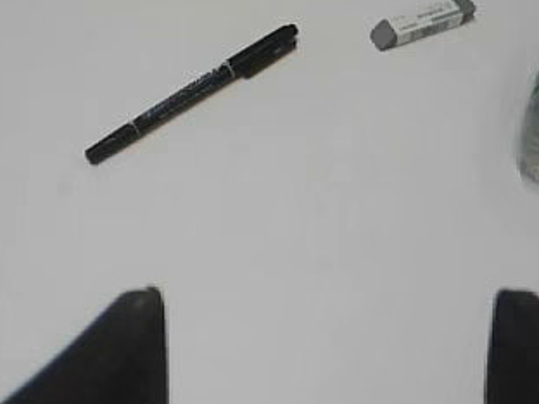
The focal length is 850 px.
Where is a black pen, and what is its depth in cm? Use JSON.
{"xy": [277, 42], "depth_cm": 48.8}
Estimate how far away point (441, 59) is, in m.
0.50
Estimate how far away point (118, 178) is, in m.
0.43
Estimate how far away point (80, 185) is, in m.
0.43
